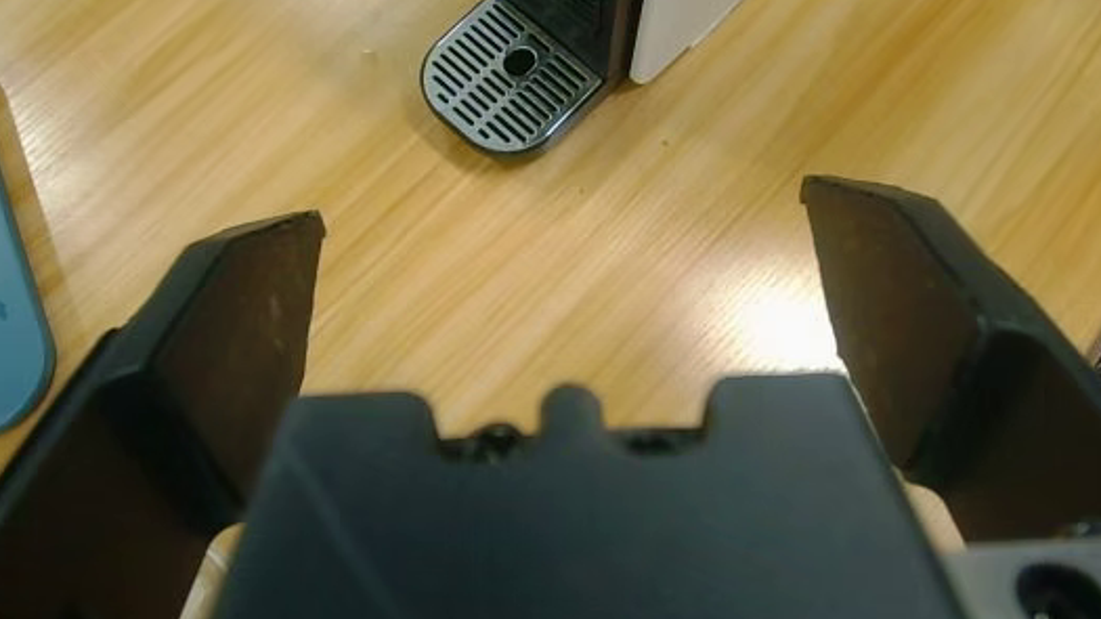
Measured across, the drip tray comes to 8.3 cm.
